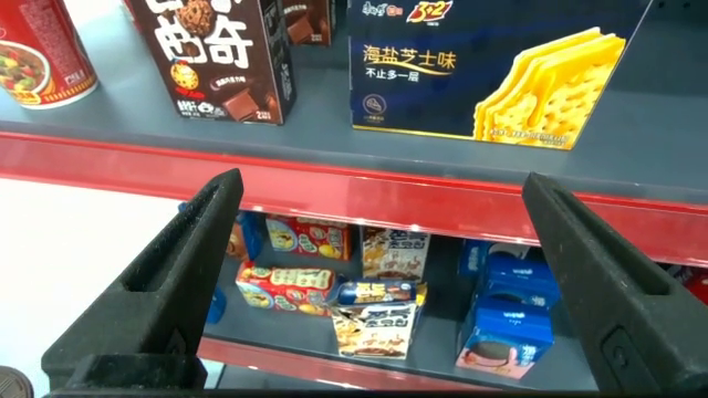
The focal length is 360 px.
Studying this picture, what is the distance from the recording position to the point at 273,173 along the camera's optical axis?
0.259 meters

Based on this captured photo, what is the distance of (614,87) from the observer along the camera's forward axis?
308mm

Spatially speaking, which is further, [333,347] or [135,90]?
[333,347]

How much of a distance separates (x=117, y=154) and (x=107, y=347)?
0.262m

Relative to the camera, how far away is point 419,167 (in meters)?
0.245

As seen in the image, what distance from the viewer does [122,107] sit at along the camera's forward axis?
0.304m

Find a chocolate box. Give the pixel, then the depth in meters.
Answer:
[216, 55], 0.243 meters

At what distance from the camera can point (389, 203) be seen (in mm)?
249

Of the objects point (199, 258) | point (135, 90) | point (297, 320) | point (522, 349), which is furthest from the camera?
point (297, 320)

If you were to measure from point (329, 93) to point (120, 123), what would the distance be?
6.69 inches

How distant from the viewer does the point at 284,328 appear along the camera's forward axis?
566 mm

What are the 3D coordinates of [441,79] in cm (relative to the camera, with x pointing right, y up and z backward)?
(5.9, 8.0, -22.9)

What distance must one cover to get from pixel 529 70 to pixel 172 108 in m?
0.270

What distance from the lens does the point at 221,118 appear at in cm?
28.5

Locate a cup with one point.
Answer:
[40,50]

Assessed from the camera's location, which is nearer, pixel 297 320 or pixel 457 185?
pixel 457 185

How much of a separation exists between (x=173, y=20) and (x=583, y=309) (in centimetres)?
26.4

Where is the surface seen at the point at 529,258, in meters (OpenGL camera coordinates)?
(0.263, -0.078, -0.522)

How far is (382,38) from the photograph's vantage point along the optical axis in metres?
0.218

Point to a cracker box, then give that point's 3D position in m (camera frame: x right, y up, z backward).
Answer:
(498, 66), at (0.090, 0.083, -0.216)
